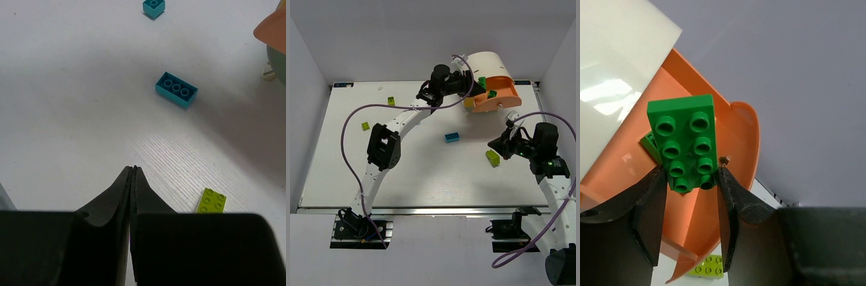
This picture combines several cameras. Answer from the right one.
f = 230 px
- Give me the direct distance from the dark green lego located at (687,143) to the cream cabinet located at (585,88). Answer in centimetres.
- 6.0 centimeters.
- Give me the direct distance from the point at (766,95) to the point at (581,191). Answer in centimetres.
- 47.4 centimeters.
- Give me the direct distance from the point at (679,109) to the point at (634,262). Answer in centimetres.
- 6.4 centimeters.
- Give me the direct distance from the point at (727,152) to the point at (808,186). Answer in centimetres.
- 50.6 centimeters.
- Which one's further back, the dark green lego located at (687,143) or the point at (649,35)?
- The point at (649,35).
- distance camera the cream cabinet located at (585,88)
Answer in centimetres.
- 11.6 centimeters.
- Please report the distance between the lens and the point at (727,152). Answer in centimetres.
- 24.3 centimeters.
